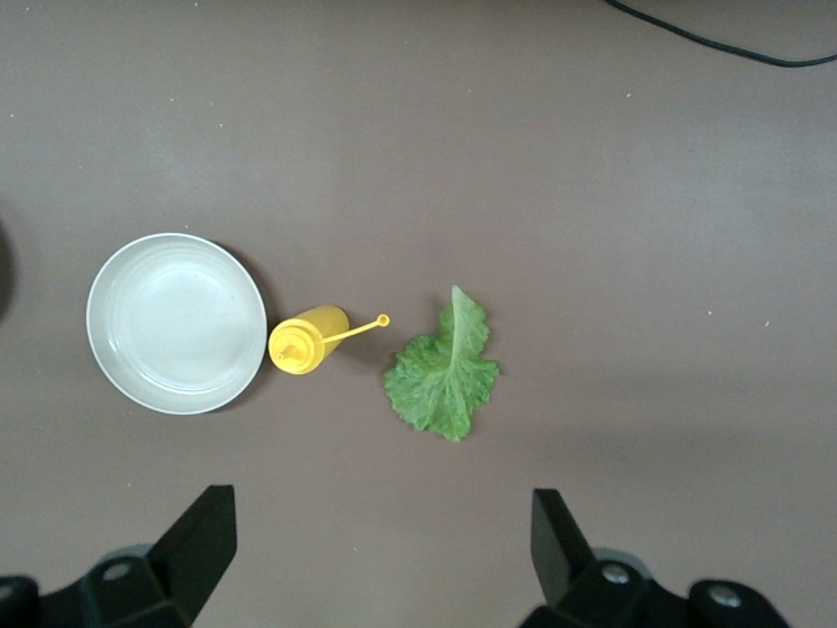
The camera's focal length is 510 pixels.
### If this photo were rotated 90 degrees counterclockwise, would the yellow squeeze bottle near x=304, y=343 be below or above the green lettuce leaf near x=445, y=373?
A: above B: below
B

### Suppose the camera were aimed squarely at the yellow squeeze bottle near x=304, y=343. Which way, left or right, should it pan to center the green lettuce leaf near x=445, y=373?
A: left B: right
B

